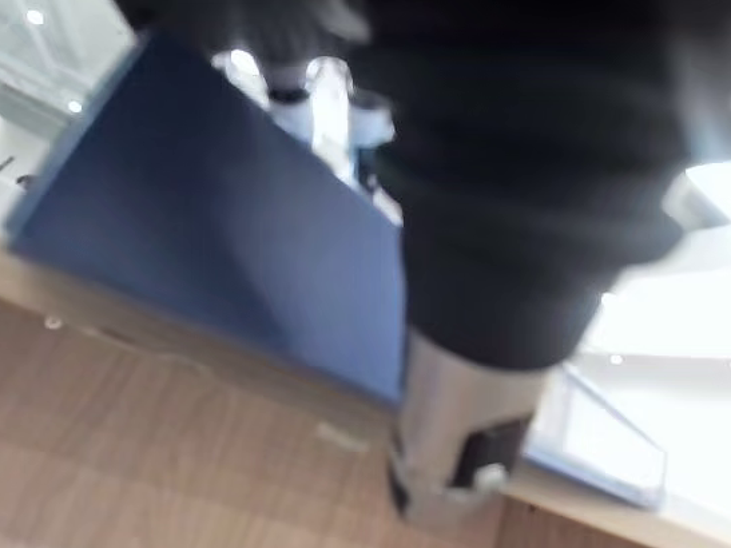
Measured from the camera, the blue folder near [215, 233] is 87 millimetres away.
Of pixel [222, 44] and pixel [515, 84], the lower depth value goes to pixel [515, 84].
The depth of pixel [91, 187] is 74 millimetres.
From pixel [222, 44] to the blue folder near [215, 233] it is 37 millimetres.
